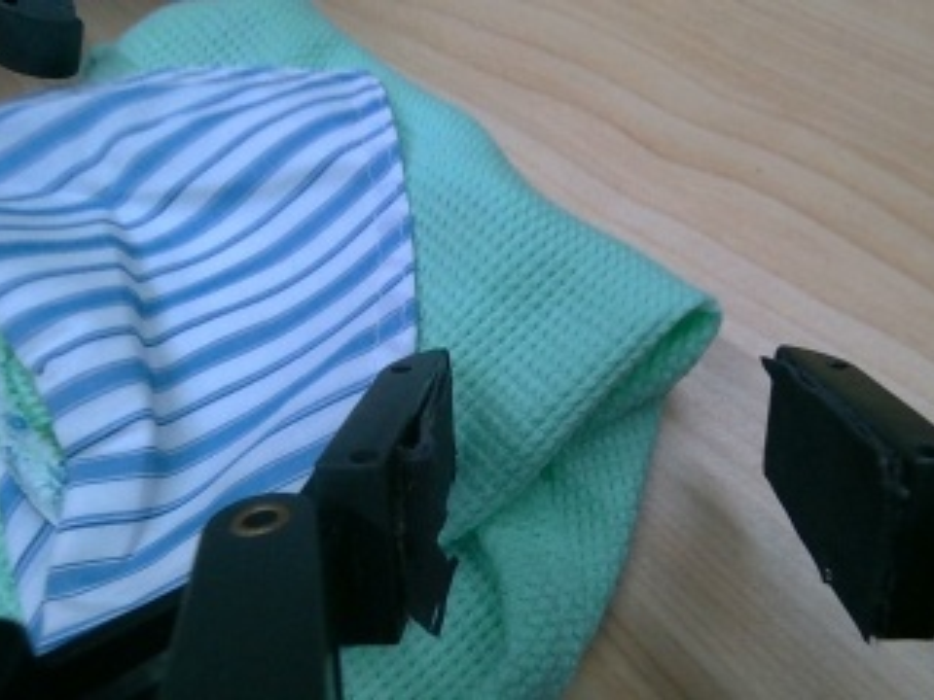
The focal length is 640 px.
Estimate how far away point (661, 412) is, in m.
0.127
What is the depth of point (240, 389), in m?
0.100
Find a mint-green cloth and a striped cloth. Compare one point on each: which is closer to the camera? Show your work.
Mint-green cloth: pixel (573, 328), depth: about 9.6 cm
Striped cloth: pixel (176, 217), depth: about 11.9 cm
Compare the depths: 9.6 < 11.9
Answer: mint-green cloth
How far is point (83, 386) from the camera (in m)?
0.095
